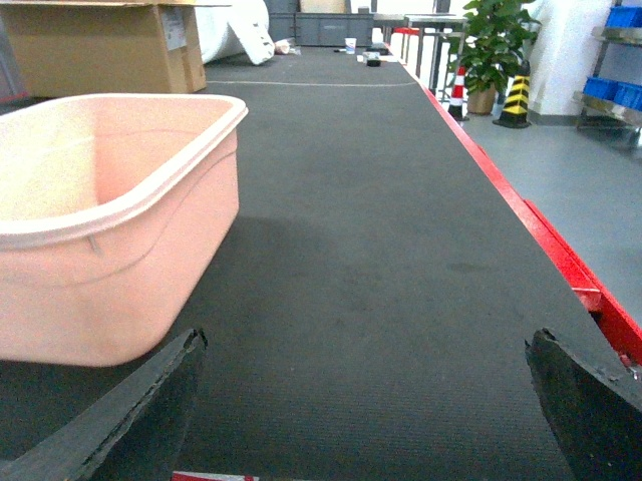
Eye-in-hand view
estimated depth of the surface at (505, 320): 36.9 cm
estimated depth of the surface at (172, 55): 114.3 cm
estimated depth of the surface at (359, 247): 47.9 cm
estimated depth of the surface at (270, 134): 90.5 cm
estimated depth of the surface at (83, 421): 7.1 cm
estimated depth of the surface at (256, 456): 27.1 cm
